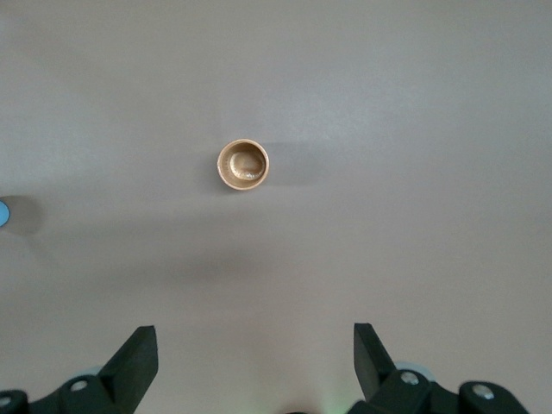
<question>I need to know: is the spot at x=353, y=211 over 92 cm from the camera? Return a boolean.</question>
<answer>False</answer>
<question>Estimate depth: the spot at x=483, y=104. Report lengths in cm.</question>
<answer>63 cm.</answer>
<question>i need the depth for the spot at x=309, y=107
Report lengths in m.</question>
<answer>0.63 m.</answer>
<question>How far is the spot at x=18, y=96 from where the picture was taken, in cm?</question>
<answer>62 cm.</answer>
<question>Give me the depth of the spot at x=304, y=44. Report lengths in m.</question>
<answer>0.61 m.</answer>
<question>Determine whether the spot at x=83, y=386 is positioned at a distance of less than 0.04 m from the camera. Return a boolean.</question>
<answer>False</answer>
